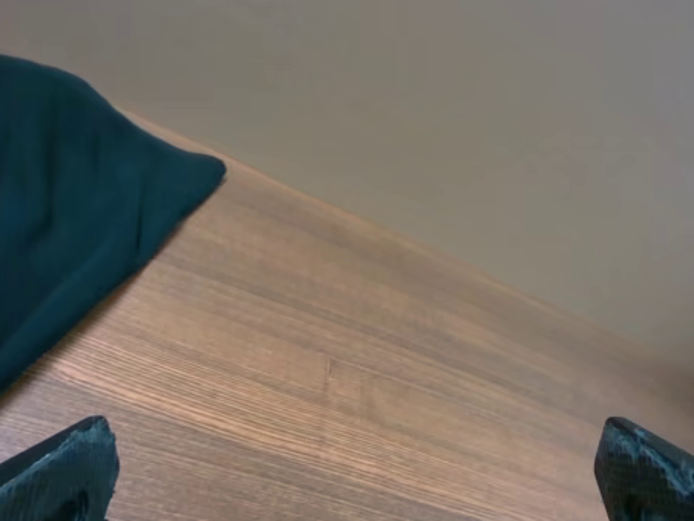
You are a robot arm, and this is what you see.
the spot at <639, 224> distance from viewpoint (metres)	0.626
the spot at <661, 357> distance from viewpoint (metres)	0.748
the spot at <324, 391> distance from viewpoint (metres)	0.354
the spot at <610, 157> distance from viewpoint (metres)	0.580
the spot at <475, 370> distance from viewpoint (metres)	0.472
the spot at <319, 354> distance from viewpoint (metres)	0.385
the spot at <552, 236> depth (metres)	0.641
